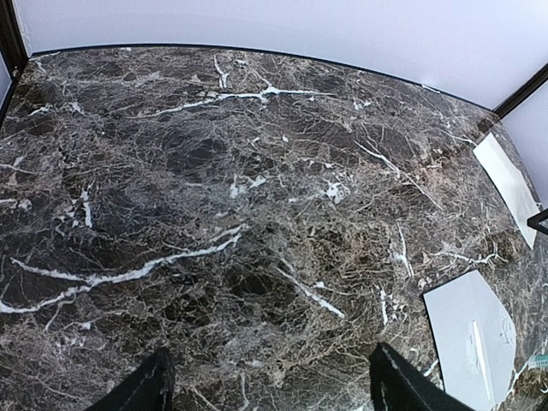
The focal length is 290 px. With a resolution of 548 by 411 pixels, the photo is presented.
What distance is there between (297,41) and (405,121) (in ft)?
0.737

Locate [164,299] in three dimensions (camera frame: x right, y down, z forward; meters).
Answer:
(-0.087, 0.079, 0.234)

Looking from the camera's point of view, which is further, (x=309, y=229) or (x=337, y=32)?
(x=337, y=32)

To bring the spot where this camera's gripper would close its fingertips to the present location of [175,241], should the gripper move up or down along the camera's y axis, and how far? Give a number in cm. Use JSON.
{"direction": "up", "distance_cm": 2.3}

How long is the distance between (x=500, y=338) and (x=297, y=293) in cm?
35.6

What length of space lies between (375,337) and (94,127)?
14.91 inches

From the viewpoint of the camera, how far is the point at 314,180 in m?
0.333

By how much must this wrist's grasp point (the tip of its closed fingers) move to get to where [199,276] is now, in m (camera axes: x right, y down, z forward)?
(-0.062, 0.007, 0.159)

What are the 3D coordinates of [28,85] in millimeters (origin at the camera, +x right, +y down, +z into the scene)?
(-310, -158, 272)

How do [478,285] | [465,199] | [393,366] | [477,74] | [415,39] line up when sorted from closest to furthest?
[393,366], [478,285], [465,199], [415,39], [477,74]

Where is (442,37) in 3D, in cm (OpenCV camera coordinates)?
(34.8, -33.6, 44.3)

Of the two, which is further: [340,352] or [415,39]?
[415,39]

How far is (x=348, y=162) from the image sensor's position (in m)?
0.362

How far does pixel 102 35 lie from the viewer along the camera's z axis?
337 mm

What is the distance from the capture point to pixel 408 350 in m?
0.277

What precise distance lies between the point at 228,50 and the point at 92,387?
444 mm

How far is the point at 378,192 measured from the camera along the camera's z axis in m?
0.357

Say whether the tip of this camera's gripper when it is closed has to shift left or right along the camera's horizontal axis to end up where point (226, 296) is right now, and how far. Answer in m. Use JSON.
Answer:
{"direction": "left", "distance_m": 0.038}

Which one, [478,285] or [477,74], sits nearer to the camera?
[478,285]

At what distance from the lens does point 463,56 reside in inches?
19.37

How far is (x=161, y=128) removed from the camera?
0.303 meters

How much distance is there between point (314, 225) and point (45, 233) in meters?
0.271

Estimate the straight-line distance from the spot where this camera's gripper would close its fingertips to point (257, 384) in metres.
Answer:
0.166

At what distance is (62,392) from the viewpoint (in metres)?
0.170

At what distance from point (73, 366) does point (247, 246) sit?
19.6 centimetres

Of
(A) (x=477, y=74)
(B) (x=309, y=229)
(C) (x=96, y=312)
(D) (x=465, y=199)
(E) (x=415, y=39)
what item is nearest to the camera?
(C) (x=96, y=312)

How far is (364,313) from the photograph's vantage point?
28.2cm
